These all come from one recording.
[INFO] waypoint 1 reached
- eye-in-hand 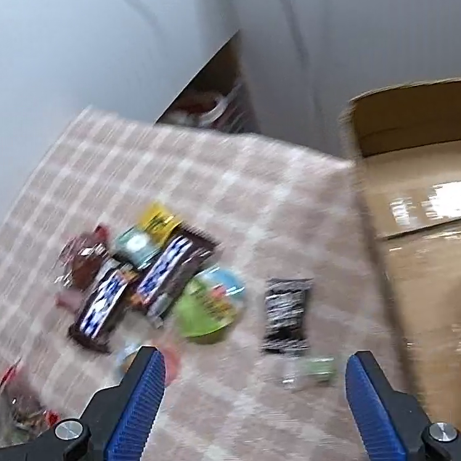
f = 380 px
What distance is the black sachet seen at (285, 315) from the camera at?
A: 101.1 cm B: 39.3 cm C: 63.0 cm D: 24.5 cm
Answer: D: 24.5 cm
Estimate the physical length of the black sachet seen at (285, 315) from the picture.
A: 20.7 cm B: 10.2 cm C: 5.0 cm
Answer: C: 5.0 cm
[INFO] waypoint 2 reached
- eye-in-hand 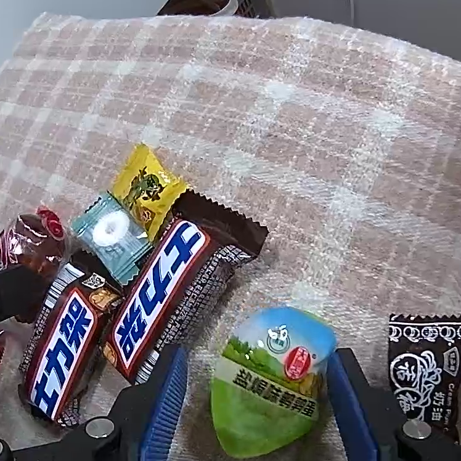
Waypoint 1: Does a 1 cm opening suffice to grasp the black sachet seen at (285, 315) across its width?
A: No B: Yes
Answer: A: No
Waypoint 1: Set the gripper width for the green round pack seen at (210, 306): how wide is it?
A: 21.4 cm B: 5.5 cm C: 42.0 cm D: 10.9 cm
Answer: B: 5.5 cm
